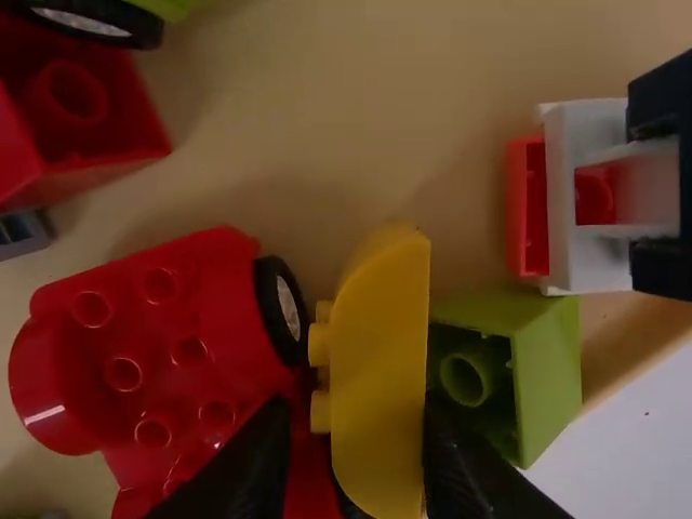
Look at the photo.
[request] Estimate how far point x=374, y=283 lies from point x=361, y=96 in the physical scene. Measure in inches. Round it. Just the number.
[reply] 2
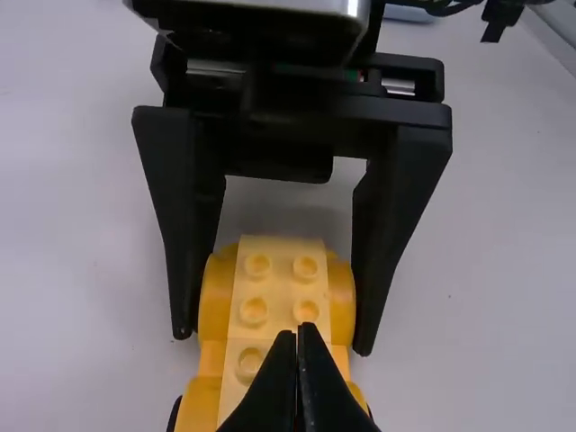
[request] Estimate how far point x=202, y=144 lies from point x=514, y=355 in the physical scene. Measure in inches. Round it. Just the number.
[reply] 6
